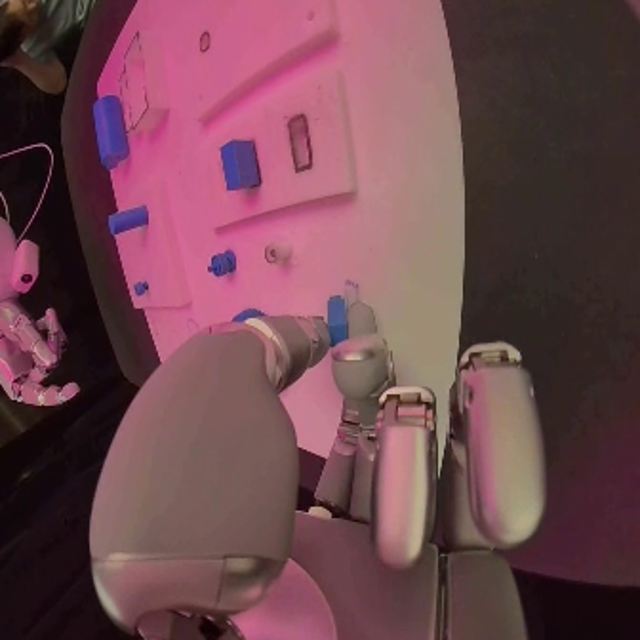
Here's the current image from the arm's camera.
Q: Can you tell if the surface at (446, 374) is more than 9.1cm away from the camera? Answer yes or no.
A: Yes.
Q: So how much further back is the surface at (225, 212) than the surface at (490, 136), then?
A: 8.2cm.
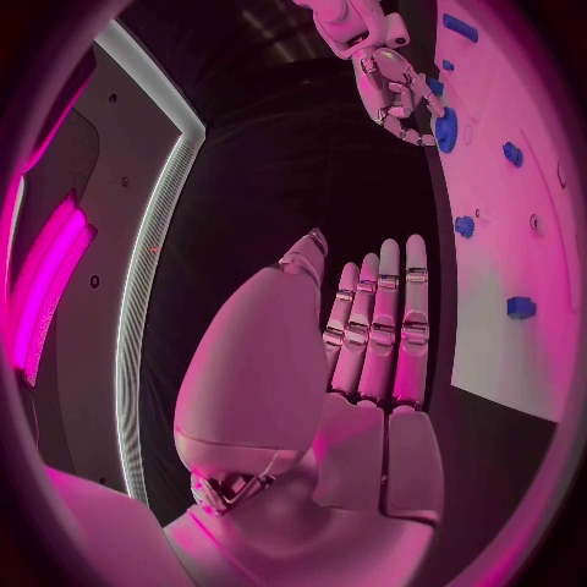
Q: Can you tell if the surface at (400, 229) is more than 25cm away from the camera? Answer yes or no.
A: Yes.
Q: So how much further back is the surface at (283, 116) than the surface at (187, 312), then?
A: 13.3cm.
